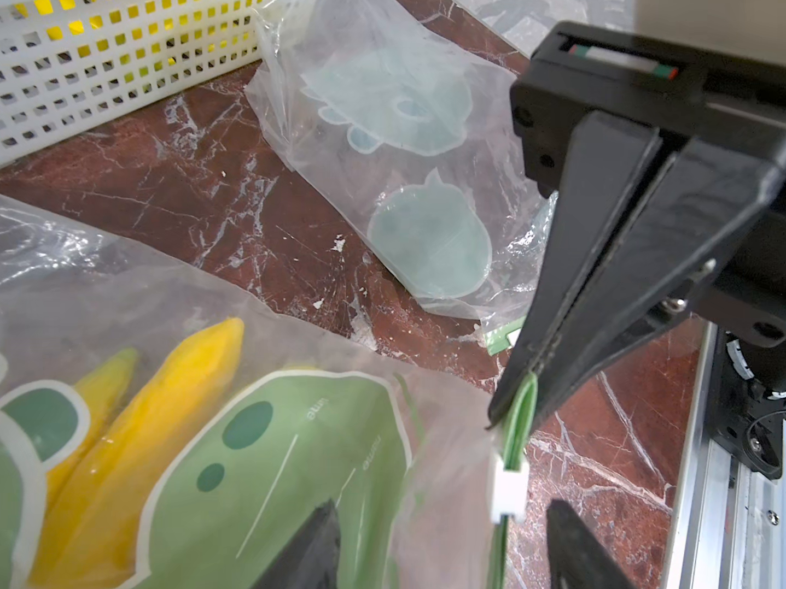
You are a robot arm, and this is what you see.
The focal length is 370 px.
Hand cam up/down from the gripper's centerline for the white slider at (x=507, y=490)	Up
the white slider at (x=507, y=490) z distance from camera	9 cm
